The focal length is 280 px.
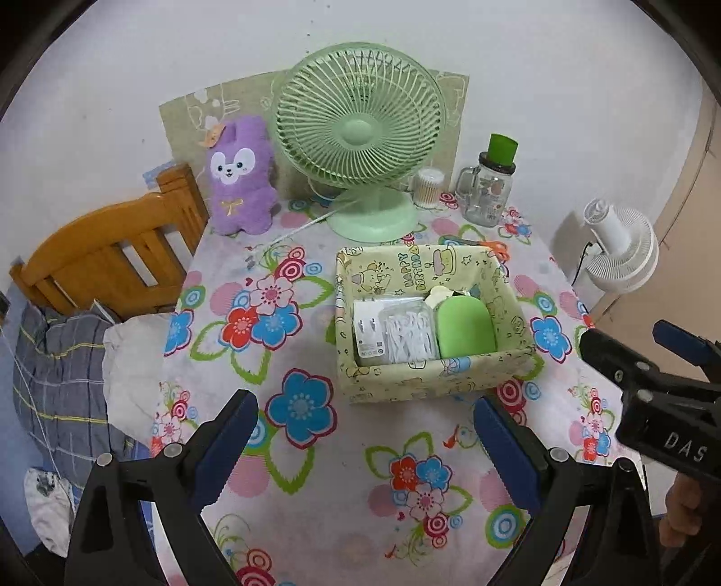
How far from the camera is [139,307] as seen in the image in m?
0.665

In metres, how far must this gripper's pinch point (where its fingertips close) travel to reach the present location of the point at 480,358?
0.149

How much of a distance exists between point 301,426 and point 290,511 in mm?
101

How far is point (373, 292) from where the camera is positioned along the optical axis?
0.365 metres

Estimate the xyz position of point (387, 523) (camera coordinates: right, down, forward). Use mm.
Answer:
(25, 218, 231)

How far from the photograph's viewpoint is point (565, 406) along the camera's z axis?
11.60 inches

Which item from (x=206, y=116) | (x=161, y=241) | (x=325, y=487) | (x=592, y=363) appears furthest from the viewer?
(x=161, y=241)

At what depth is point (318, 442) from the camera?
28.3cm

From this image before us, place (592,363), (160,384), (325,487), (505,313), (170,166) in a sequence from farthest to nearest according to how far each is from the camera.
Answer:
(170,166) > (160,384) > (505,313) > (325,487) > (592,363)

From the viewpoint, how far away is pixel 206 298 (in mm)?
396

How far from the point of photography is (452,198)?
56.3 cm

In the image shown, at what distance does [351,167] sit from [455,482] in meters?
0.395

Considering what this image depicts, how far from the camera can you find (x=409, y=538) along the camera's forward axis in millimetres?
220

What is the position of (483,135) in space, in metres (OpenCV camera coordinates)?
(0.261, -0.393, 0.469)

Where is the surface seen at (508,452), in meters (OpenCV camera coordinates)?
(0.050, 0.048, 0.078)

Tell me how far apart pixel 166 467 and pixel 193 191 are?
57.9 centimetres

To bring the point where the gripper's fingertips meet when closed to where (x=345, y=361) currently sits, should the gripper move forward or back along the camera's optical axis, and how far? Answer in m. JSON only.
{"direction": "forward", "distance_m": 0.103}

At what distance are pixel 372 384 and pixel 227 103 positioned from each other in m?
0.527

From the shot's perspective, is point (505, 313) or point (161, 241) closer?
point (505, 313)

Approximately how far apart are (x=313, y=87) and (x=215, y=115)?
0.290 m

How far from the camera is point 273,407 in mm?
304

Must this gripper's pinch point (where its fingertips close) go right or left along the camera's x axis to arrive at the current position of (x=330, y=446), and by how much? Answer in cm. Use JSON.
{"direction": "left", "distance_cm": 3.6}

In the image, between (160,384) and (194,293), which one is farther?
(194,293)

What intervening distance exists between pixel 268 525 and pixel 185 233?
58.8 centimetres

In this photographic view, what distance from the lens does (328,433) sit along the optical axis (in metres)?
0.289

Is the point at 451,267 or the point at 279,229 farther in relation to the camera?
the point at 279,229

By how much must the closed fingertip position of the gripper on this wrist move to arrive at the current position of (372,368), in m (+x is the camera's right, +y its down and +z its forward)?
(0.008, 0.009, 0.099)
